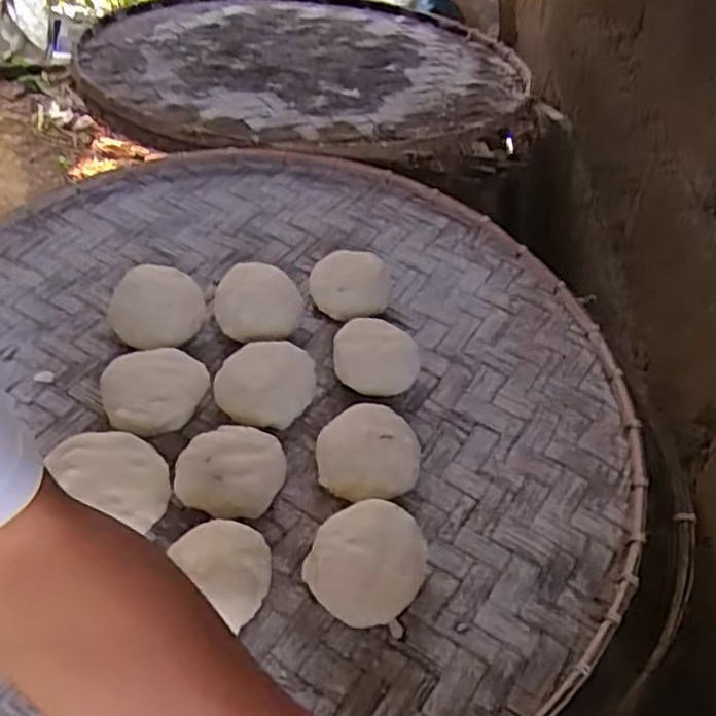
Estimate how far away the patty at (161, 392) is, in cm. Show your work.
Endpoints: (99, 387), (209, 386)
Real size ≈ 10.2 cm
Size in pixels = √((209 - 99)² + (387 - 386)²) = 110 px
Focal length ≈ 720 px
Distance = focal length · real size / size in pixels = 720 · 10.2 / 110 = 66.8 cm
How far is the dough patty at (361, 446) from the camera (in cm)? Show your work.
Endpoints: (315, 452), (421, 453)
Real size ≈ 9.4 cm
Size in pixels = √((421 - 315)² + (453 - 452)²) = 106 px
Distance = focal length · real size / size in pixels = 720 · 9.4 / 106 = 63.8 cm
